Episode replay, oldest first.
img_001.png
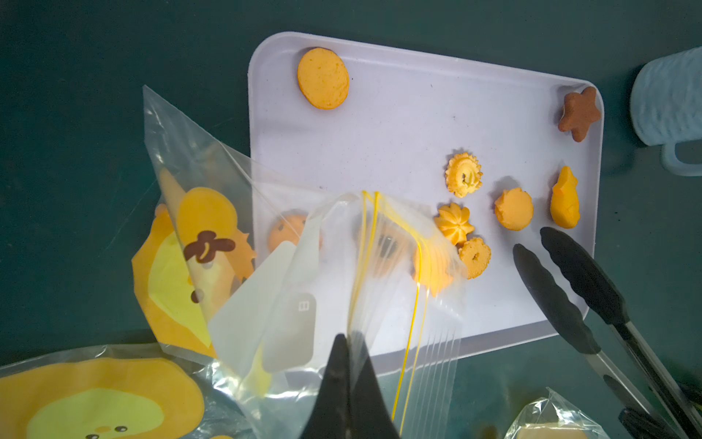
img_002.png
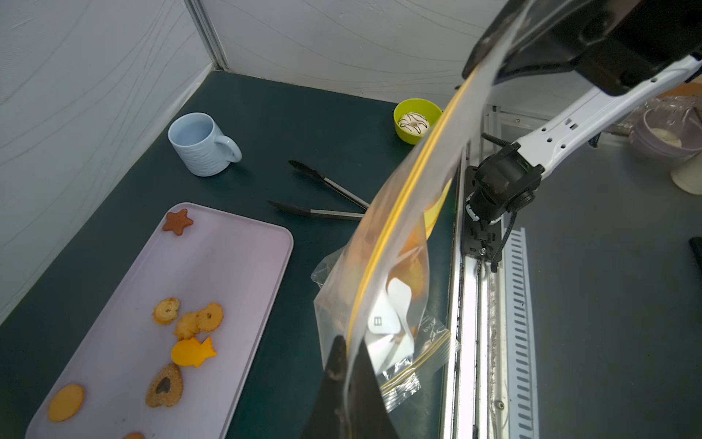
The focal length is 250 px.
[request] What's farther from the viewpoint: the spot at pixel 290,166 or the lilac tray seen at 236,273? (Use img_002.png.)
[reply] spot at pixel 290,166
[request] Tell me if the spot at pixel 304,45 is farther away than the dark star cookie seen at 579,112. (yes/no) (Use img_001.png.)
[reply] No
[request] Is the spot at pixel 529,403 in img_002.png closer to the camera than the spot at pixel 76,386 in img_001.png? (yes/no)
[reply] No
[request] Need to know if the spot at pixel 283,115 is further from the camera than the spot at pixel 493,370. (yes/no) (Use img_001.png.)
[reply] No
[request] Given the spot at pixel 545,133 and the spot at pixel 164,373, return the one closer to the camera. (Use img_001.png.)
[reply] spot at pixel 164,373
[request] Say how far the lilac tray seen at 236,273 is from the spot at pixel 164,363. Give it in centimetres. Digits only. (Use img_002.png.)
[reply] 15.5
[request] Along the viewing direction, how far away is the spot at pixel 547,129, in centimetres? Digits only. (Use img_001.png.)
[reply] 26.9
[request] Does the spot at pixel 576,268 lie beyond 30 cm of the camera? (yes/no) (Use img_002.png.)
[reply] Yes
